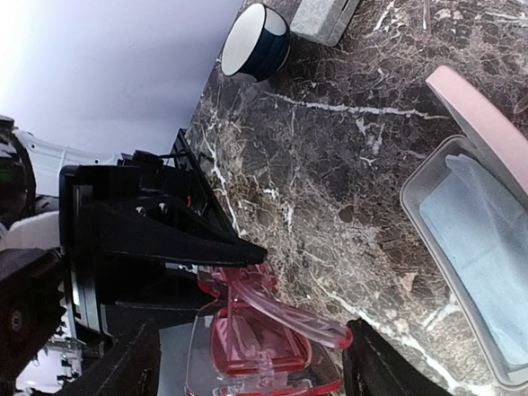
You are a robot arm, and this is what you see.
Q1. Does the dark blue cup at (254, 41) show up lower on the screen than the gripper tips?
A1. no

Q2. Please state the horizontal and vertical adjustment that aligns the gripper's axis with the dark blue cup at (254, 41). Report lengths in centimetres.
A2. right by 0.3cm, up by 9.0cm

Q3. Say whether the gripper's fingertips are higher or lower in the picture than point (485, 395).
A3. higher

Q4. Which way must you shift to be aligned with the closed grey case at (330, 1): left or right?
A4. right

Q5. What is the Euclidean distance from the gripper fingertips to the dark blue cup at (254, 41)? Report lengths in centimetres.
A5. 34.0cm

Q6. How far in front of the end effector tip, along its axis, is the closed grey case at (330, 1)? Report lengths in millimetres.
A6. 279mm

